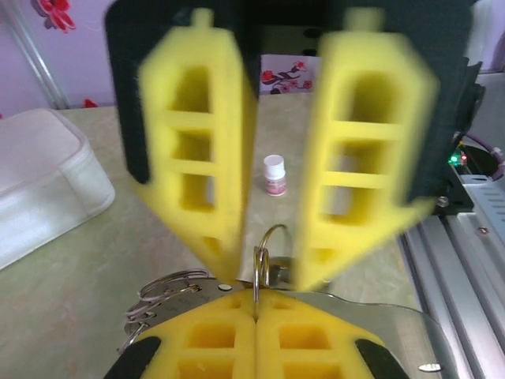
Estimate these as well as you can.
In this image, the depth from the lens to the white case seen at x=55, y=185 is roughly 15 inches.
